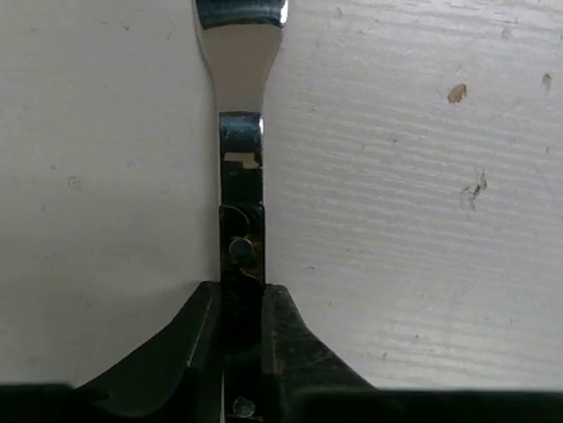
Say the depth of point [22, 0]. I need it in inches. No need to be exact.
~5 inches.
Does point [398, 11] appear closer to the camera than point [213, 333] in this picture? (Y/N)
N.
Please report the distance between the lens and point [358, 66]. I need it in inches. No need to be exact.
~6 inches.
Could you estimate how far point [231, 289] is from the camera? I need it in inches. No need to be exact.
~6 inches.
How far back from the lens is point [392, 150]? I need it in inches. No need to be exact.
~6 inches.
